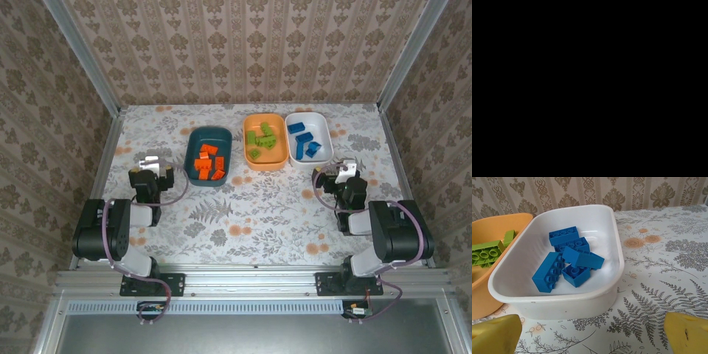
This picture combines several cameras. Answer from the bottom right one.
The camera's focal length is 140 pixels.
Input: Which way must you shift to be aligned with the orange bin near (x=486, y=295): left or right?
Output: Left.
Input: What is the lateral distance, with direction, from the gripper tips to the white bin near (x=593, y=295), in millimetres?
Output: Right: 2mm.
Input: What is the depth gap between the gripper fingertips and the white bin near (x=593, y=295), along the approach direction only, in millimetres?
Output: 42mm.
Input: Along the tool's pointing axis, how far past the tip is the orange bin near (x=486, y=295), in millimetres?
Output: 84mm.
